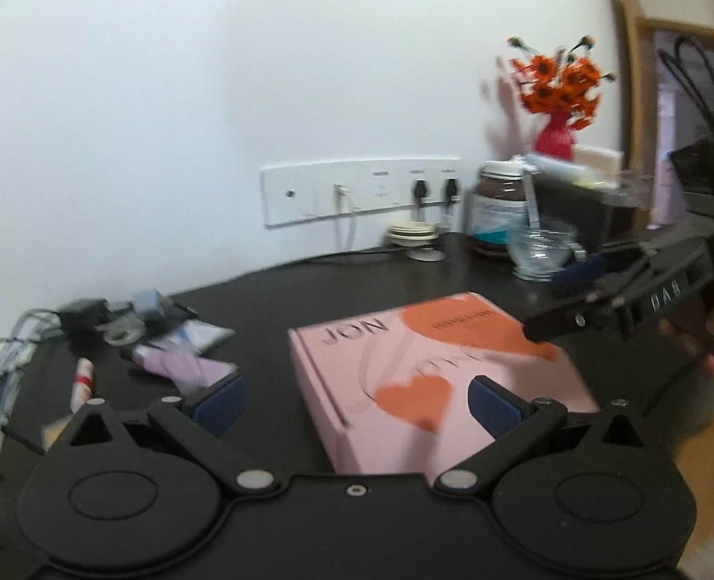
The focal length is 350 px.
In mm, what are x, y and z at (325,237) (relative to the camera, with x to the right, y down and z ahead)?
(-53, -89, 587)

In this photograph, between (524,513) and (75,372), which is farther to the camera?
(75,372)

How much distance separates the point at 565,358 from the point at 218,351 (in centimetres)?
32.0

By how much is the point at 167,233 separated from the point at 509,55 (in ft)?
2.78

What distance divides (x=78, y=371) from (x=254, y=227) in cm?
33.3

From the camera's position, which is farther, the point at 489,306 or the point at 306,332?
the point at 489,306

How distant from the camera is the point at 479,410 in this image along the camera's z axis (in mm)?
123

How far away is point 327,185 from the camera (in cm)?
55.2

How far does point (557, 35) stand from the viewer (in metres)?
0.73

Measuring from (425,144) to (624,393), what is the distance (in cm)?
55.3

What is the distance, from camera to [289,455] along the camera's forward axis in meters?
0.23

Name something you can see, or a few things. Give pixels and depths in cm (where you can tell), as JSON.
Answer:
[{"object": "glass cup", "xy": [540, 253]}, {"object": "red-white tube", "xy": [83, 379], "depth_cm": 25.4}, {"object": "black desk", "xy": [310, 295], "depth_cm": 45.6}, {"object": "flat pink box", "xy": [431, 374], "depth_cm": 20.9}, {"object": "brown jar", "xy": [499, 211], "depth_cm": 52.6}]

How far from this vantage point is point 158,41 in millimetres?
335

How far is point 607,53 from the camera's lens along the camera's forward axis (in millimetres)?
869

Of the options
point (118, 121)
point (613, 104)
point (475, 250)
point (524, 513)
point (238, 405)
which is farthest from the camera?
point (613, 104)

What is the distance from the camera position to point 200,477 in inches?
2.19

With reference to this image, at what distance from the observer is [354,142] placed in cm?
55.5

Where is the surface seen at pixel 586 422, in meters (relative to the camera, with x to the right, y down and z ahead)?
(0.063, 0.036, 0.075)
